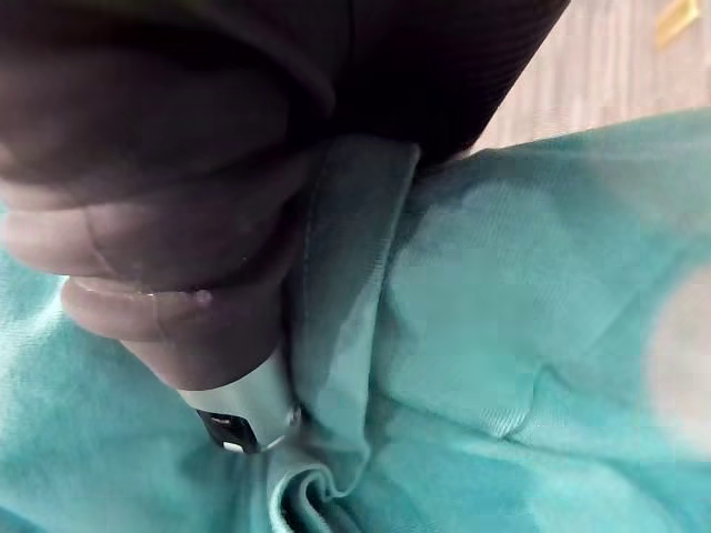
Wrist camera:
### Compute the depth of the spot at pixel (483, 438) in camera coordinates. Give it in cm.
9.4 cm.

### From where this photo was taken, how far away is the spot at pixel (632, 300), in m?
0.091 m.

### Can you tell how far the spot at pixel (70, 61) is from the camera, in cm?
3.8 cm.

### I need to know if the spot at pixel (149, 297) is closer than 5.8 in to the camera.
Yes.

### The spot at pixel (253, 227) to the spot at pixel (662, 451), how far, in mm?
123 mm.

